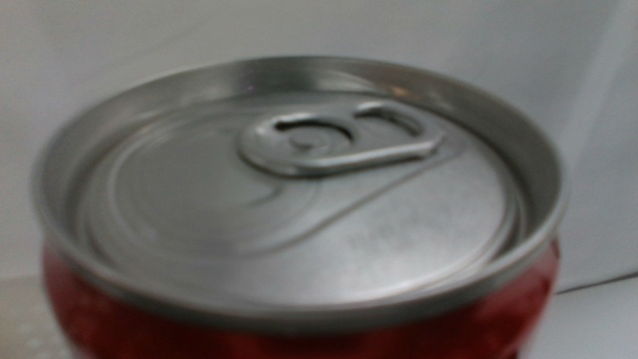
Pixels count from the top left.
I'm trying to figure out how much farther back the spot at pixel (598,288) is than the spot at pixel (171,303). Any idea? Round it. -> 19 cm
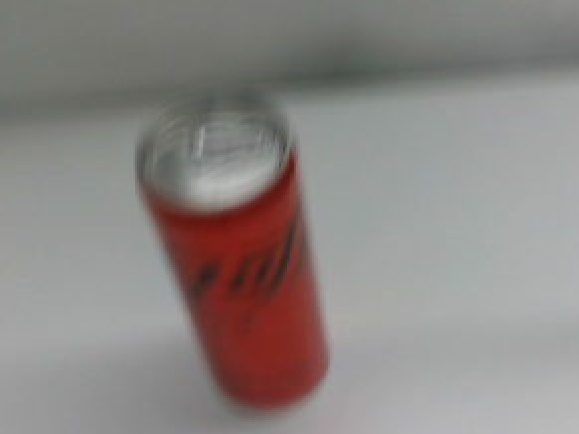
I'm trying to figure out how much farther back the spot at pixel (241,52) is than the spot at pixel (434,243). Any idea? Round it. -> 10 cm
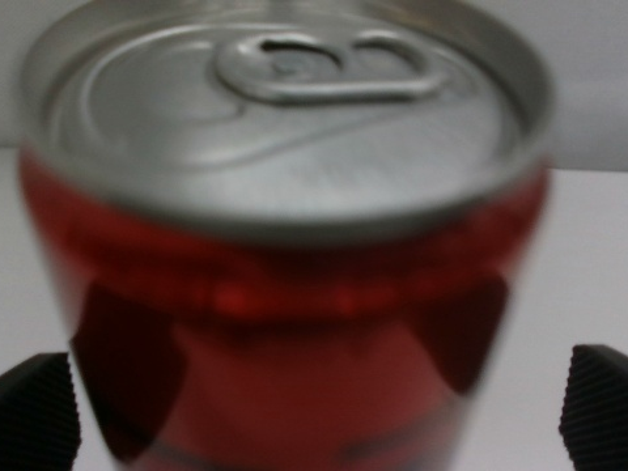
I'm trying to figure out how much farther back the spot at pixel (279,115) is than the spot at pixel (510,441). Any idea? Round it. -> 12 cm
